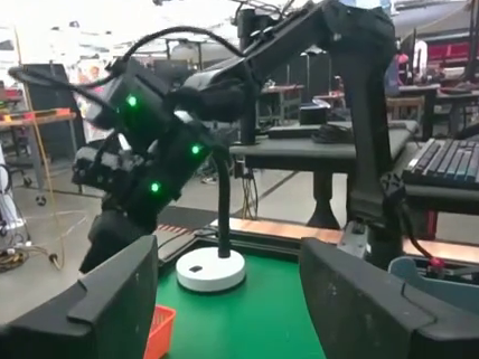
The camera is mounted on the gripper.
1. Is the orange basket seen at (162, 321) located at the right of the gripper, in this picture? Answer yes or no.
no
2. Which direction along the image's vertical axis must the gripper shift to point at the orange basket seen at (162, 321)?
down
3. Would the hand remain short of the orange basket seen at (162, 321) following a 0.1 m forward move along its axis? Answer yes or no.
yes
